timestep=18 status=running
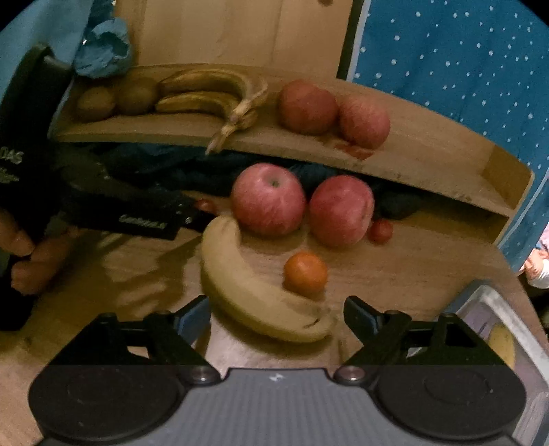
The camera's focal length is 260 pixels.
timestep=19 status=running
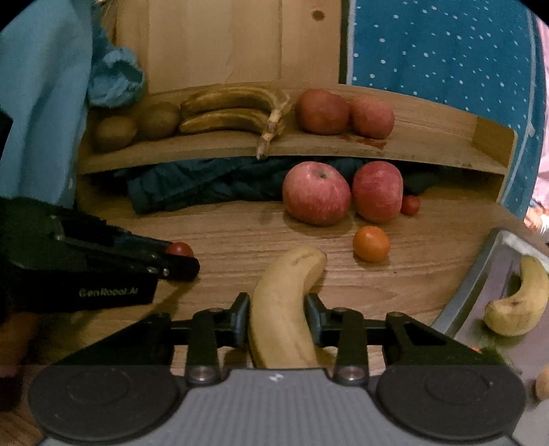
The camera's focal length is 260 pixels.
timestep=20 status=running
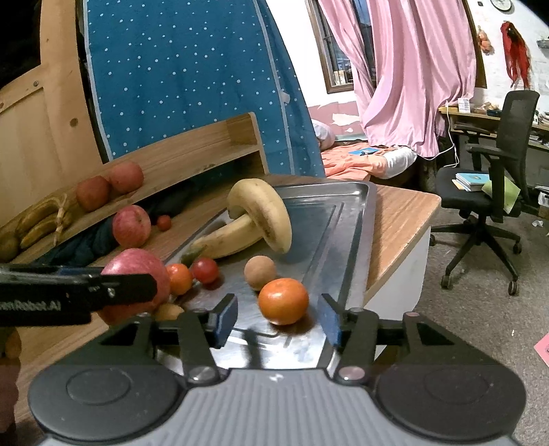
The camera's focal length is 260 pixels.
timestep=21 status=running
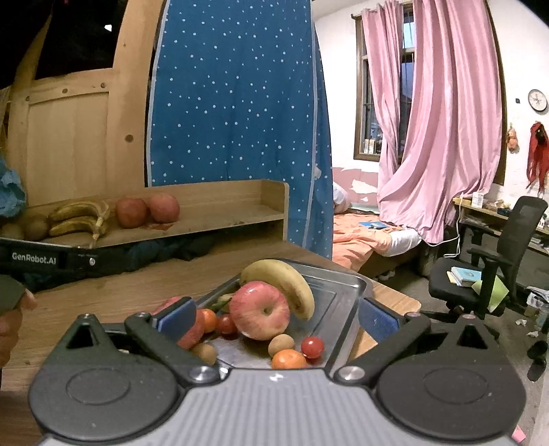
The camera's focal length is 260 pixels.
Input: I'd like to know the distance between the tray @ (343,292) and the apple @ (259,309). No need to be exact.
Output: Approx. 18 cm
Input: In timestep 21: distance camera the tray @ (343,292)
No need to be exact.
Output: Approx. 39 cm
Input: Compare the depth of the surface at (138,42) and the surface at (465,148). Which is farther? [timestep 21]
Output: The surface at (465,148)
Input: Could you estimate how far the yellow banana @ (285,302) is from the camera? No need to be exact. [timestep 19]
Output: Approx. 13 cm
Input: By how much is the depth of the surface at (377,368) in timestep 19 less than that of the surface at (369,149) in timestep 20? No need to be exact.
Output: 169 cm
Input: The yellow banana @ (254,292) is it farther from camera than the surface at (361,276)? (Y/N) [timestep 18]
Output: N
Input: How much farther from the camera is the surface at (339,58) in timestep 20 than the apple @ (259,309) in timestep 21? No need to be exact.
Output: 200 cm
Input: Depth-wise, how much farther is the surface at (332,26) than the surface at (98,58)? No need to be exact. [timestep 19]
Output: Approx. 5 cm
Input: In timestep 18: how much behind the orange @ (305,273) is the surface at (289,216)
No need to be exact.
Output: Approx. 3 cm
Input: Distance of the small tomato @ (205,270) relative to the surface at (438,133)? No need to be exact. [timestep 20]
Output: Approx. 204 cm
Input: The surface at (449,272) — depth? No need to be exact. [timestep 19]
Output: Approx. 19 cm
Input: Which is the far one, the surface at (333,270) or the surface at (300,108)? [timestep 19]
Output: The surface at (300,108)
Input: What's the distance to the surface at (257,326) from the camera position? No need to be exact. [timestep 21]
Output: Approx. 26 cm
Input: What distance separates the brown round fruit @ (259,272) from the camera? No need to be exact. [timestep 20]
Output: Approx. 19 cm
